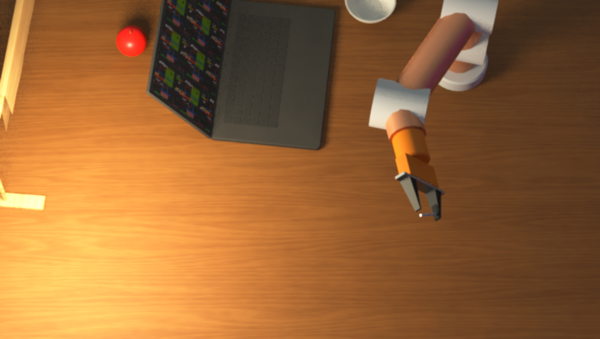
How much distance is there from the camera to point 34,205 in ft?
10.31

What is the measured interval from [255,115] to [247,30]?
208mm

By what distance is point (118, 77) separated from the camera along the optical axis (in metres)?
3.29

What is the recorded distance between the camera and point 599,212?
3.17m

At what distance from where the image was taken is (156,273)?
121.80 inches

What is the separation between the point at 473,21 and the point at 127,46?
0.75 metres

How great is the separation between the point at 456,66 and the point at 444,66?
280 mm

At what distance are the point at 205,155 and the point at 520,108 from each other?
0.67 meters

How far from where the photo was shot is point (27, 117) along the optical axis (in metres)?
3.24

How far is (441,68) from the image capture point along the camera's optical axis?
2.96 metres

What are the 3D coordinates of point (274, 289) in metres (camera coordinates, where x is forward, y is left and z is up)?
(3.083, 0.051, -0.236)

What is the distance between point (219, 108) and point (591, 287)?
841 millimetres

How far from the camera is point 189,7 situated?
3.23m

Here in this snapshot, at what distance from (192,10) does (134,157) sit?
32.8 centimetres

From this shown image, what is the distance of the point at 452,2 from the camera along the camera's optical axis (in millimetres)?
2970

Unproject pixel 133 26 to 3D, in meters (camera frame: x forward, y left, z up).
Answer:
(3.281, 0.350, 0.301)

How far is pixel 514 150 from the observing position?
10.580ft

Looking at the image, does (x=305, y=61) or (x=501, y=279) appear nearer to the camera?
(x=501, y=279)

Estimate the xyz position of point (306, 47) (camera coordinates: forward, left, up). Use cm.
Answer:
(331.3, -1.3, 25.9)

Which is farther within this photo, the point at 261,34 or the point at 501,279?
the point at 261,34
